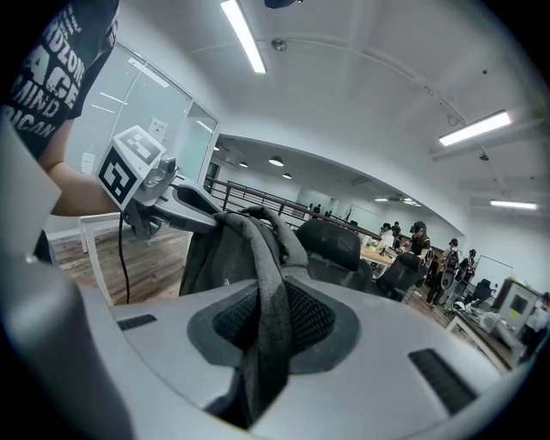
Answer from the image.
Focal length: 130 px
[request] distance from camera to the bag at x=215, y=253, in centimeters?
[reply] About 15.3cm
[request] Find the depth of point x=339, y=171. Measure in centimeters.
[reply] About 445.5cm
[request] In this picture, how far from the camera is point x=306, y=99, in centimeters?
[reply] About 226.8cm
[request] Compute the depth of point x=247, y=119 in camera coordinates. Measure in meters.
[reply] About 2.620m
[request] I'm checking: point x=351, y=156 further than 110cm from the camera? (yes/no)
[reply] Yes
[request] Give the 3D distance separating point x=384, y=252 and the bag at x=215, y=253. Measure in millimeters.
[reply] About 2695mm
